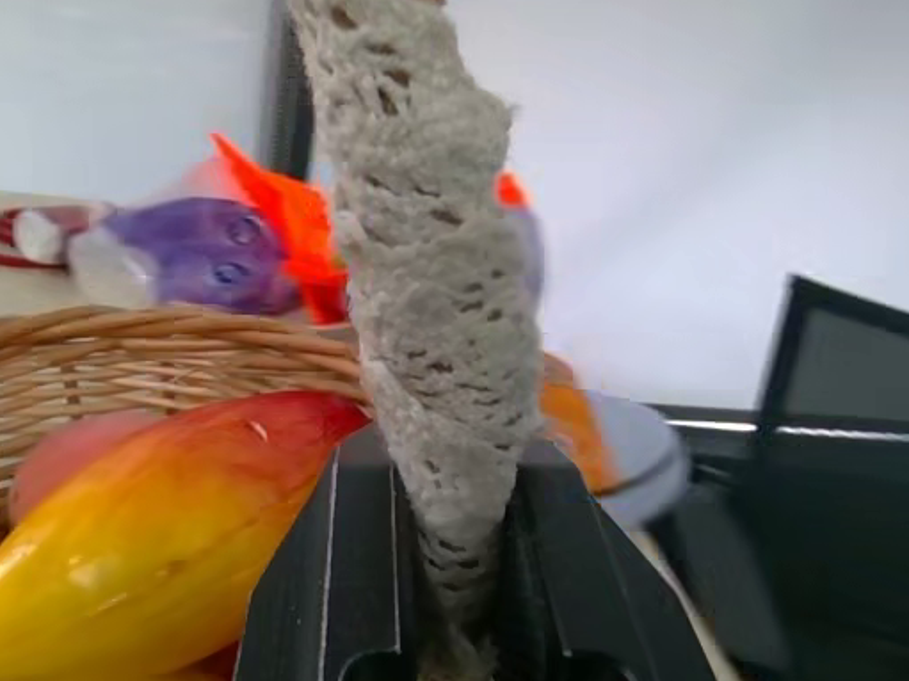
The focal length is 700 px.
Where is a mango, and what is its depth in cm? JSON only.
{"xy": [121, 582], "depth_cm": 12.6}
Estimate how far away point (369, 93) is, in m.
0.063
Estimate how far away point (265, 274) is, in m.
0.431
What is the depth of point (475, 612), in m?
0.072
